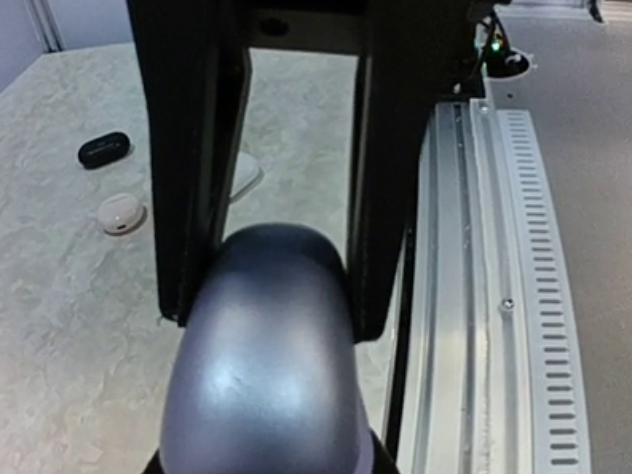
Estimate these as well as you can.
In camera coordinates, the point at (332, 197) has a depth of 20.6 inches.
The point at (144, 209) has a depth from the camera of 21.4 inches.
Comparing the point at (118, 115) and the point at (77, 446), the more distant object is the point at (118, 115).
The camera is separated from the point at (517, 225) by 18.3 inches.
